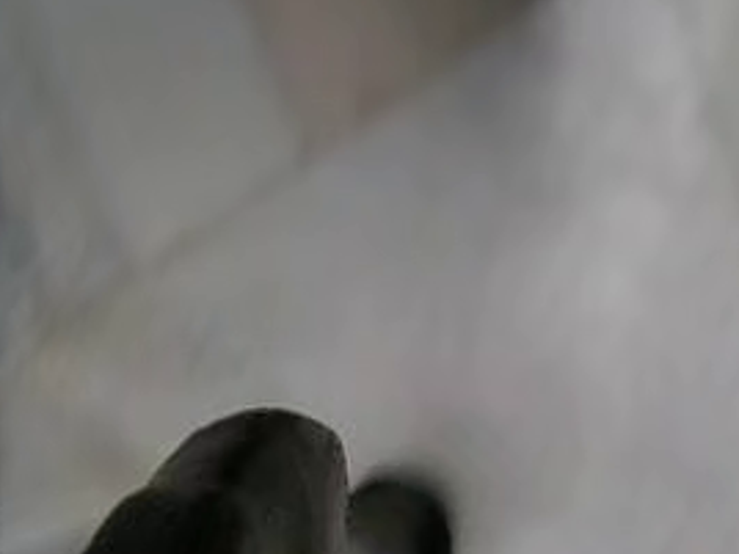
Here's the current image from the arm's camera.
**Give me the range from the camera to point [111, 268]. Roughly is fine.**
I'd estimate 0.65m.

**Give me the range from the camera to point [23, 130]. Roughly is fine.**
I'd estimate 0.64m.

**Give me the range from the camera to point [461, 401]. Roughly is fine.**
I'd estimate 0.63m.

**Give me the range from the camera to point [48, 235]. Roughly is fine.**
I'd estimate 0.65m.

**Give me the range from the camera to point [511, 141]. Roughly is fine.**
I'd estimate 0.62m.

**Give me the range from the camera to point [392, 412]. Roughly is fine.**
I'd estimate 0.63m.

